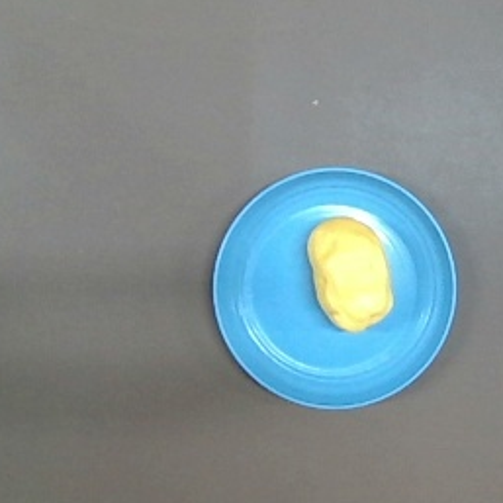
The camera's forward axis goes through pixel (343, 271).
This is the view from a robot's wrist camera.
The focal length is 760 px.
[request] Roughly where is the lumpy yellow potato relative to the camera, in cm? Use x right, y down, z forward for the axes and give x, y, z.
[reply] [0.5, -0.6, 58.7]
